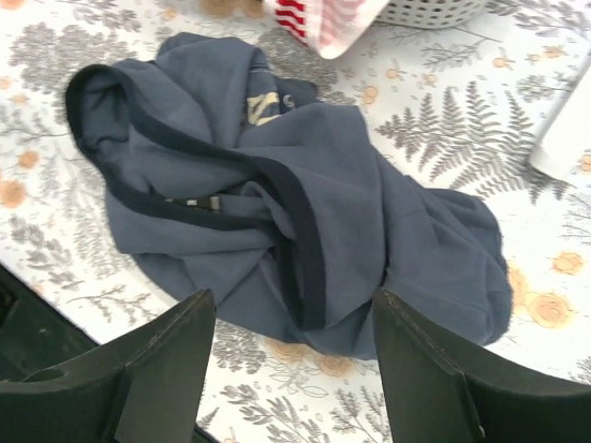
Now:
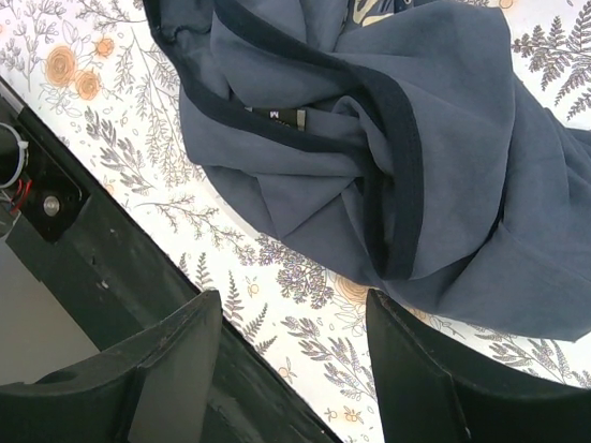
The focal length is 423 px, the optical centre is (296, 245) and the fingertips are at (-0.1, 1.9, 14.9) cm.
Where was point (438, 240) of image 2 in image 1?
[343, 289]
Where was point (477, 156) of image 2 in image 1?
[358, 216]
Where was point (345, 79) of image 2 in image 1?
[247, 168]
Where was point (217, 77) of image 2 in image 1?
[137, 176]
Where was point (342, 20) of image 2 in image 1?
[240, 123]
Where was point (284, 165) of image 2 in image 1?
[205, 245]
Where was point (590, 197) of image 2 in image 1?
[451, 239]
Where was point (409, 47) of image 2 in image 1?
[294, 139]
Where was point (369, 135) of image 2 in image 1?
[272, 210]
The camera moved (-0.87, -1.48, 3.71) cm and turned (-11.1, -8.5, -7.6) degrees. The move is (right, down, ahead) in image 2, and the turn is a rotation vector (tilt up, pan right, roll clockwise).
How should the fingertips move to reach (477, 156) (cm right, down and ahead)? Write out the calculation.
Same point in image 1: (358, 216)
Lens distortion: small
With the camera's turn undone = (358, 216) rotated by (11.1, 8.5, 7.6) degrees = (436, 143)
Disparity in x = 436 - 477 = -41 px
Pixels from centre = 436 - 296 = 140 px
Depth = (focal length * move right - pixels from centre * move ahead) / disparity = (423 * (-0.87) - 140 * 3.71) / (-41) = (-368.01 - 519.4) / (-41) = -887.41 / (-41) = 21.6 cm
Right of the camera = (x - centre x) * depth / focal length = (477 - 296) * 21.6 / 423 = 9.2 cm
Down from the camera = (y - centre y) * depth / focal length = (156 - 245) * 21.6 / 423 = -4.5 cm
Offset = (right, down, depth) - fingertips = (9.2, -4.5, 21.6) - (-0.1, 1.9, 14.9) = (9.3, -6.4, 6.7) cm
Is that point where the fingertips would close? no
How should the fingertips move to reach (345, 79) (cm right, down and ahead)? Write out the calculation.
Same point in image 1: (247, 168)
Lens distortion: small, but there's too little parallax to triangulate reliably
Depth by eye ≈ 24.5 cm
Right of the camera = (x - centre x) * depth / focal length = (345 - 296) * 24.5 / 423 = 2.8 cm
Down from the camera = (y - centre y) * depth / focal length = (79 - 245) * 24.5 / 423 = -9.6 cm
Offset = (right, down, depth) - fingertips = (2.8, -9.6, 24.5) - (-0.1, 1.9, 14.9) = (2.9, -11.5, 9.6) cm
Is that point where the fingertips would close? no
